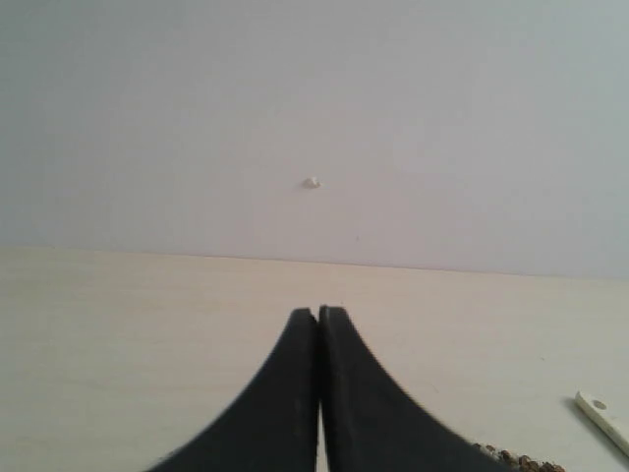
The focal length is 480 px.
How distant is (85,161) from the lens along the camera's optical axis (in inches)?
24.70

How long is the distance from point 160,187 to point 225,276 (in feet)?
0.487

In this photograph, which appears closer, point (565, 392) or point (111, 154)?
point (565, 392)

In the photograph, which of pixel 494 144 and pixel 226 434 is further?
pixel 494 144

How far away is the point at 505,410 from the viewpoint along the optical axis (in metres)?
0.465

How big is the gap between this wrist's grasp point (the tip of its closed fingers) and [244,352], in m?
0.402

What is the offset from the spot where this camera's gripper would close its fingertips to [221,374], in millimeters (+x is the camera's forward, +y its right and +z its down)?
(343, -88, 120)

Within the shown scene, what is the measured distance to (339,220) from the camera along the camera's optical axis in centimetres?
70.4

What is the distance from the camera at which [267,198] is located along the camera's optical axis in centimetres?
67.6

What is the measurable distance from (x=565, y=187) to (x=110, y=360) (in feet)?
2.127

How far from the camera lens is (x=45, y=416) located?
0.387m

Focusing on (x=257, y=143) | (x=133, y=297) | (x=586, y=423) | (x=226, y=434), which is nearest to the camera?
(x=226, y=434)

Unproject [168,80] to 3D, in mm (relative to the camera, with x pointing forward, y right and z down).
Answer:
(598, -177, -165)

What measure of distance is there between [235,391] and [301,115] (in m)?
0.353

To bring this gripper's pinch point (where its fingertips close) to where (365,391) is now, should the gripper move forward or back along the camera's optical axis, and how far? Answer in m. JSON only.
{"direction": "back", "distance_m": 0.041}

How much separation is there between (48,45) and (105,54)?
63 mm

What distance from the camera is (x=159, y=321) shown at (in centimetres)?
53.3

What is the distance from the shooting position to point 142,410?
1.333 ft

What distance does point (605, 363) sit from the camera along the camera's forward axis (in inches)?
22.38

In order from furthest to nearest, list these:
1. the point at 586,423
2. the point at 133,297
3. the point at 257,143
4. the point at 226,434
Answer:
the point at 257,143 → the point at 133,297 → the point at 586,423 → the point at 226,434

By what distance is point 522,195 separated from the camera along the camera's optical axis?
2.364ft

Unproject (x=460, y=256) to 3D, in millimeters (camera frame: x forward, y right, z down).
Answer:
(753, 229, 65)

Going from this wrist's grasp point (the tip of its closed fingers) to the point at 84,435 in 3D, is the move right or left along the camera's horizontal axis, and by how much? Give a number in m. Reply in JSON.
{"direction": "left", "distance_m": 0.177}

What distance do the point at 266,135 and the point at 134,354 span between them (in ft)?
1.028

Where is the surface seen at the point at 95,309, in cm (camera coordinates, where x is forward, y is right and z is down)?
(54.0, -24.0, 10.5)

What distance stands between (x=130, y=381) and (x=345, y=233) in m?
0.369

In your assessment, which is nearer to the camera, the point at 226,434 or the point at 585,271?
the point at 226,434
